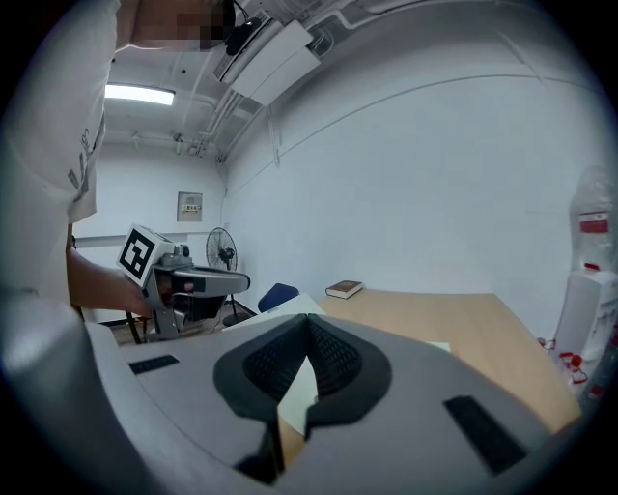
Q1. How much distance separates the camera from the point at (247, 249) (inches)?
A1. 81.9 inches

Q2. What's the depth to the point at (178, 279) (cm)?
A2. 15.7 centimetres

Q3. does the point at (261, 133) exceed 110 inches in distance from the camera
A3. no

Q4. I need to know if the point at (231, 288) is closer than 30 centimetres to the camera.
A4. yes

